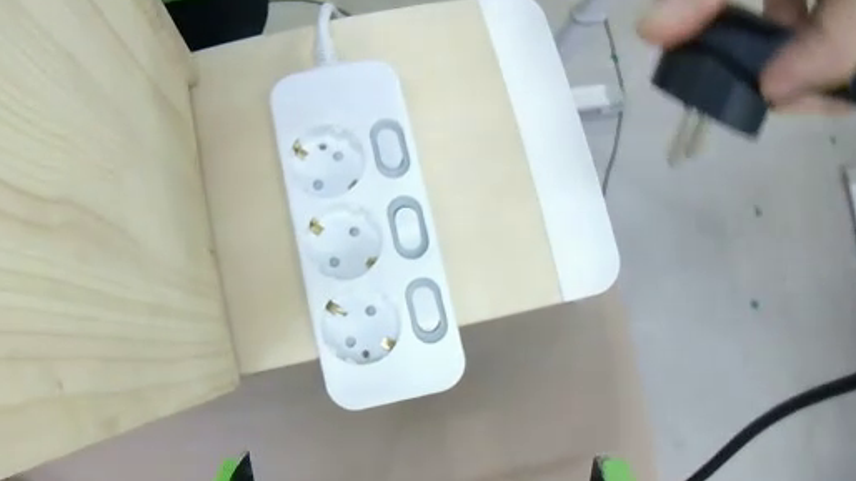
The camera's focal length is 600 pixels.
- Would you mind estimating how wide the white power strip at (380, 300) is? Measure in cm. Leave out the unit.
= 6.7
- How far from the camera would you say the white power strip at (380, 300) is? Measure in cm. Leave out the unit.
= 29.2
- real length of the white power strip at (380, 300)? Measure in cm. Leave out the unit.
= 17.7
